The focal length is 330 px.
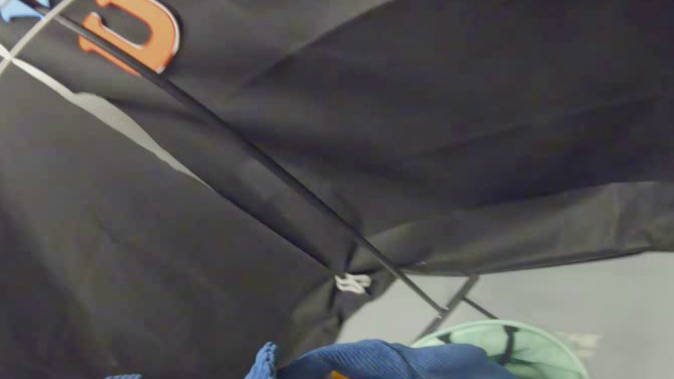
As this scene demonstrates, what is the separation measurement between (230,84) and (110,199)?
1.820ft

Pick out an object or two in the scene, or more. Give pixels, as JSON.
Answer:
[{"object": "grey floor", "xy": [669, 325]}, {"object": "pale green laundry hamper", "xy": [549, 354]}]

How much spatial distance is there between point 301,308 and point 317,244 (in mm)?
316

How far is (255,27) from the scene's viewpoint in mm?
503

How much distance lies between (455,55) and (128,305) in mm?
1167

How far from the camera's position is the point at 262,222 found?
1225 mm

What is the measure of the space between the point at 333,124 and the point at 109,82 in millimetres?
622

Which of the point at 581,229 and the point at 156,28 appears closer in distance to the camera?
the point at 156,28

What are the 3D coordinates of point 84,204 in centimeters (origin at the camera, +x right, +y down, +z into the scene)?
(-73.8, 0.5, 73.9)

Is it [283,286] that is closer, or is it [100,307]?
[100,307]

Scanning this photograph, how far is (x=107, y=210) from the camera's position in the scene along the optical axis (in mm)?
796

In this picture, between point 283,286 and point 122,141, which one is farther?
point 283,286

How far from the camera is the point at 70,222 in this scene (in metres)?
0.723

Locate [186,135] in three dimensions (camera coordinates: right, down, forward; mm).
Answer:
(-428, -196, 858)

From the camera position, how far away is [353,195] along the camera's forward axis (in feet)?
2.859

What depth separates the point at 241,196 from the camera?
1.107m

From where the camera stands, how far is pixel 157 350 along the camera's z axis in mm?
828

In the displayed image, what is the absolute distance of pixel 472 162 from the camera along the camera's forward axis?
0.652 metres
